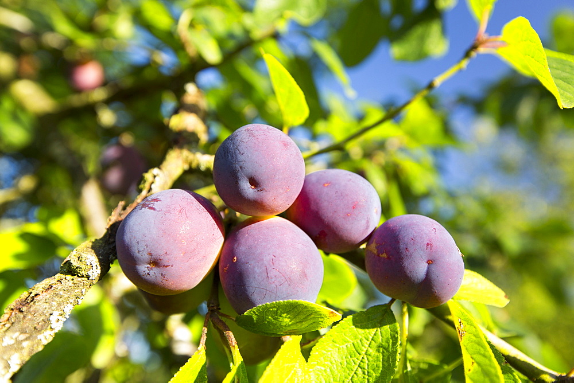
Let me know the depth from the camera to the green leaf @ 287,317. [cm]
17.4 cm

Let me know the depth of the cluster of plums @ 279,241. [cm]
19.0 cm

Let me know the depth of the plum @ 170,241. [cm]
18.3 cm

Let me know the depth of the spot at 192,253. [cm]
18.7 cm

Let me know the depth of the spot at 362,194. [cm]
21.3 cm

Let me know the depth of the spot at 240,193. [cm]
19.2 cm

